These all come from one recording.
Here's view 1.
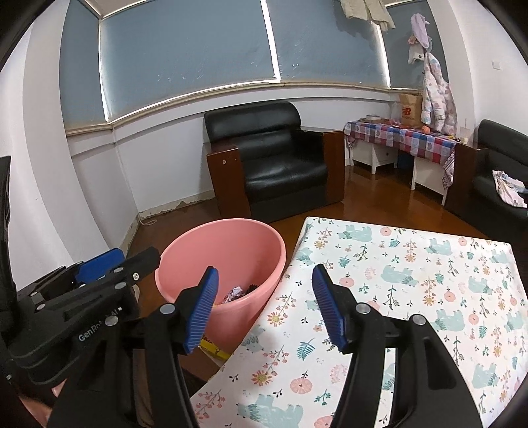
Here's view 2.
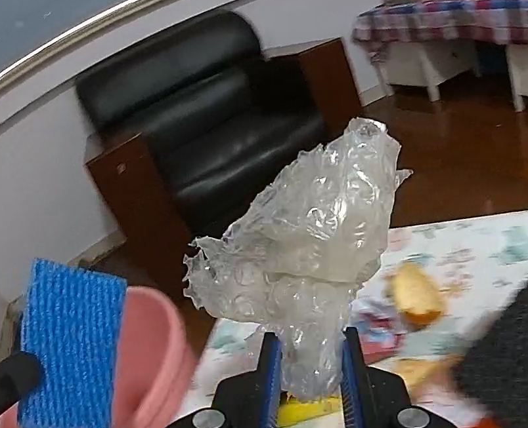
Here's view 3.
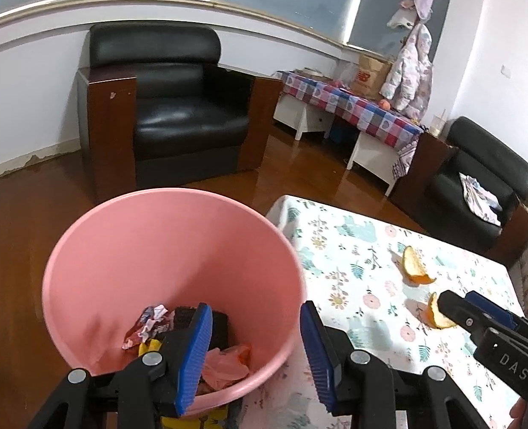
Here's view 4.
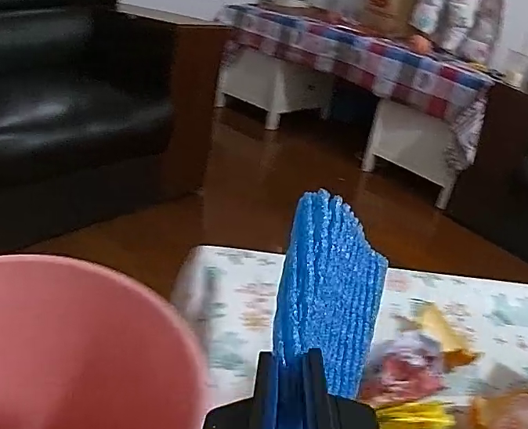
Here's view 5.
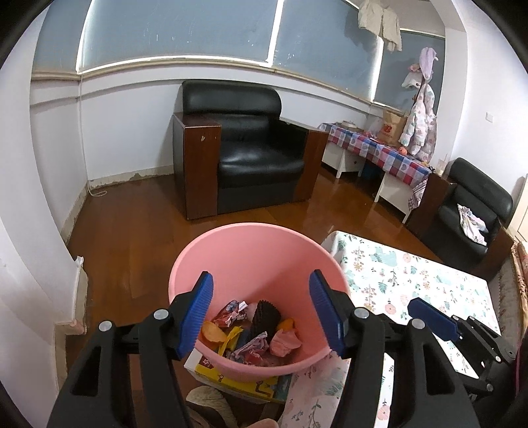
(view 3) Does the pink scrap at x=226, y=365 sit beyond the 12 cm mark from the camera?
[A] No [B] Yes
[B] Yes
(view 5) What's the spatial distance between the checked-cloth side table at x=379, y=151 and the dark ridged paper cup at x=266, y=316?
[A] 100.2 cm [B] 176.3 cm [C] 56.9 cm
[B] 176.3 cm
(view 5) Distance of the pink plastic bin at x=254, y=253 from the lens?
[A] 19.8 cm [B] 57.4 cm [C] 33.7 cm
[C] 33.7 cm
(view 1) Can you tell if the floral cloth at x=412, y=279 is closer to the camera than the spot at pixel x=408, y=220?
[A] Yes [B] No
[A] Yes
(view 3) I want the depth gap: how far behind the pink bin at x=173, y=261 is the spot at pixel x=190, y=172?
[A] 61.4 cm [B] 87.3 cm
[B] 87.3 cm
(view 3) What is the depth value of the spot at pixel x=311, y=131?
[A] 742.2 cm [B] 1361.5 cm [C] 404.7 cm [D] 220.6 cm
[D] 220.6 cm
